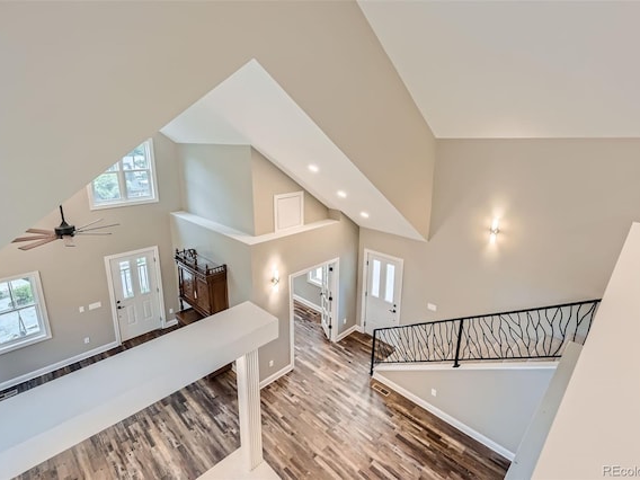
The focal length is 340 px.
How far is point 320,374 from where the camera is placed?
643 cm

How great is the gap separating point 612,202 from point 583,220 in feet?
1.16

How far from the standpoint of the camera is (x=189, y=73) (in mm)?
2462

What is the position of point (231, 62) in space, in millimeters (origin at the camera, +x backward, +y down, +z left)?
(-2697, -1417, 709)

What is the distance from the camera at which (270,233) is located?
588cm

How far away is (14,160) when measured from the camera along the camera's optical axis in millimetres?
1812

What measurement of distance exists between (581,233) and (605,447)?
175 inches

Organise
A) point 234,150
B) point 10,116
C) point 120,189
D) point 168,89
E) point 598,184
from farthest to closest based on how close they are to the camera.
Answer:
point 120,189
point 234,150
point 598,184
point 168,89
point 10,116

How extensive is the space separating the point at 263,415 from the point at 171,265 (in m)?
3.98

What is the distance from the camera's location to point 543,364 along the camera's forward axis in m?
4.07

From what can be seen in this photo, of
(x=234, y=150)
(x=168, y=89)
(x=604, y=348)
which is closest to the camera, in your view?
(x=604, y=348)

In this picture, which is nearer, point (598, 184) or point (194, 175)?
point (598, 184)

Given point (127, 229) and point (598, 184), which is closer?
point (598, 184)

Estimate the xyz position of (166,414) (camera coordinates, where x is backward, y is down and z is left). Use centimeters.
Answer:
(-549, 284, 251)

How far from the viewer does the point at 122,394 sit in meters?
2.91

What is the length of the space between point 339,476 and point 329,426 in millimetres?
807

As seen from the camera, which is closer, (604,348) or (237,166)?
(604,348)

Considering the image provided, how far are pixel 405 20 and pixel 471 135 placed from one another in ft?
7.28

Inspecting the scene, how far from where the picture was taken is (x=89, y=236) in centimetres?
633

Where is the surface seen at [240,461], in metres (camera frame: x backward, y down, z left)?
(-4.46, 2.92, 1.05)

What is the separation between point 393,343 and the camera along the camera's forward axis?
7.34 m

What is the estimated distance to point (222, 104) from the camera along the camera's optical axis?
4019 millimetres

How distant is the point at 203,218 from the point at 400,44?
4.83m
